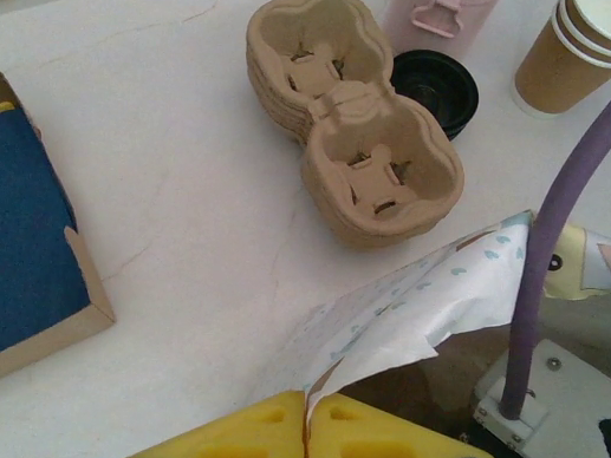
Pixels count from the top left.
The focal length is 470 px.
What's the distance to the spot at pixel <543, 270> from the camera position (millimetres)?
118 millimetres
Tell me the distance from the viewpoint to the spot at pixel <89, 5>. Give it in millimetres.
460 millimetres
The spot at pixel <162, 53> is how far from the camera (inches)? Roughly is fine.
18 inches
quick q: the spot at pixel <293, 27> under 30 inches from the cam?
yes
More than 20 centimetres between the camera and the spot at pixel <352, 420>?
no
